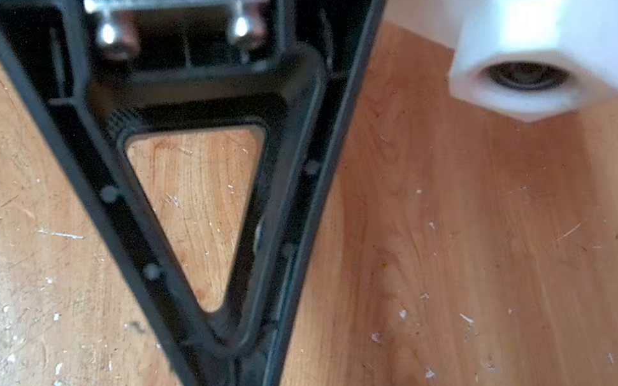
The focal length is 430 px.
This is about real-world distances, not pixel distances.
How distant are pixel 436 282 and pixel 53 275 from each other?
18.8cm

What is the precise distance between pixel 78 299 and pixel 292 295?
0.463 feet

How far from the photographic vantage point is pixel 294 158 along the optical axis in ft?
0.278

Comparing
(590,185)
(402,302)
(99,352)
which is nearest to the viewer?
(99,352)

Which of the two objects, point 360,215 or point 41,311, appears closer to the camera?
point 41,311

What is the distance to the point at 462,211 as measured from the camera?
0.248 m

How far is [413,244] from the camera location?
9.17 inches

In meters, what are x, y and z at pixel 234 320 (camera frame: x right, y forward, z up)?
(-0.017, 0.093, -0.027)

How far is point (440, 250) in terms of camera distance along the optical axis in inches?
9.25

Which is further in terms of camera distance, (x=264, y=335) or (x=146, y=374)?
(x=146, y=374)

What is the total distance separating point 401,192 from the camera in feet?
0.801

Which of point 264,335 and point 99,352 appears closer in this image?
point 264,335

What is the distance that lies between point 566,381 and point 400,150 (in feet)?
0.434

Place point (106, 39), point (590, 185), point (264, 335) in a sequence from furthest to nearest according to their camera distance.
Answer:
point (590, 185) > point (264, 335) > point (106, 39)

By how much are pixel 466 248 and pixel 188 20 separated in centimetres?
20.3

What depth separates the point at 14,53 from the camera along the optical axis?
0.062 m

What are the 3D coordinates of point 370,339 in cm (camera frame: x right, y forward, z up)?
(2.8, 20.7, -6.5)

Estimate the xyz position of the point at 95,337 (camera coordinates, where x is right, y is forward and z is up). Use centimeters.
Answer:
(-9.7, 17.8, -6.1)

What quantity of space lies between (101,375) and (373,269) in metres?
0.137

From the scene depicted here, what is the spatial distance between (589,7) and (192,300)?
0.344ft

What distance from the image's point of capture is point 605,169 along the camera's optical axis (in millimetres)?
282

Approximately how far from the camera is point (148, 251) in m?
0.080

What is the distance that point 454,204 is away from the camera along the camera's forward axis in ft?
0.816
